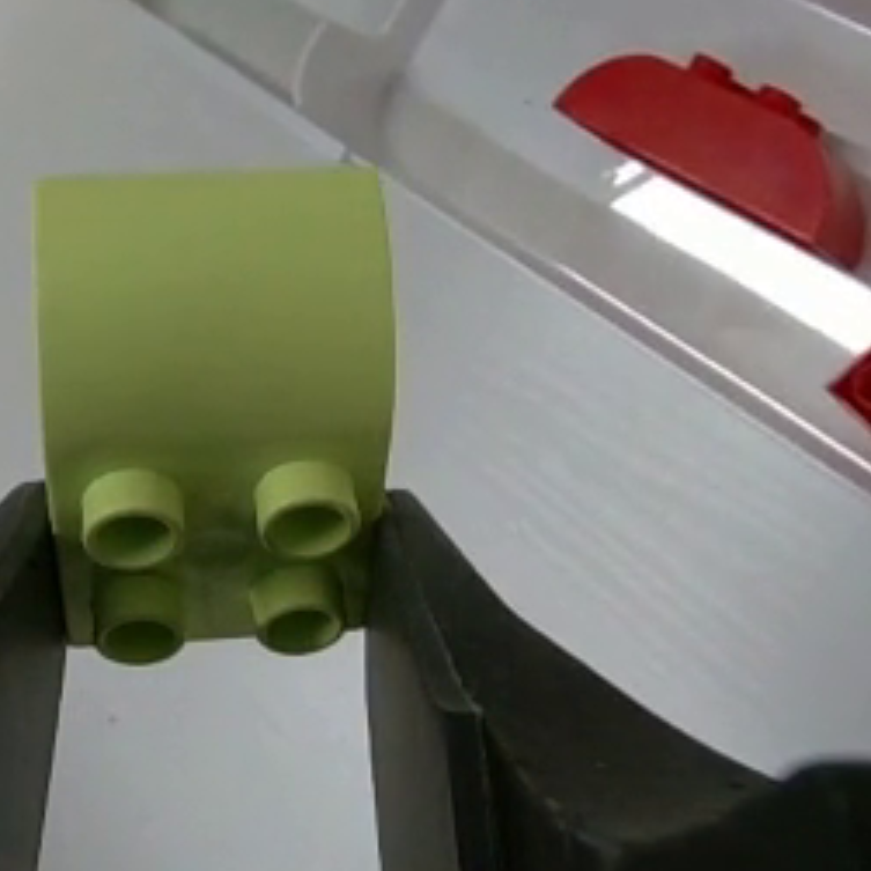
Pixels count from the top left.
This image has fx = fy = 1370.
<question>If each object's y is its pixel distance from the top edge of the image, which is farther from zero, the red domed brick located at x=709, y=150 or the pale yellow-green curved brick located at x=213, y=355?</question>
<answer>The pale yellow-green curved brick.</answer>
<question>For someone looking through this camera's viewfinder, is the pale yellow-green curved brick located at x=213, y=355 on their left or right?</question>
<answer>Left.</answer>
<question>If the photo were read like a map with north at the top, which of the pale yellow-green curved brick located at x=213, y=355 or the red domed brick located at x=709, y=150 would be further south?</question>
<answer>The pale yellow-green curved brick.</answer>
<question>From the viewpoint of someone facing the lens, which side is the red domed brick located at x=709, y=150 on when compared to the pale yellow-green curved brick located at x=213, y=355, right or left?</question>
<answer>Left.</answer>
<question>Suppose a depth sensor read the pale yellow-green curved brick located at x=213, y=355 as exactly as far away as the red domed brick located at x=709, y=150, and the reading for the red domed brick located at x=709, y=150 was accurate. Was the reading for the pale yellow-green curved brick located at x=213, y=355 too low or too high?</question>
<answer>Too high.</answer>
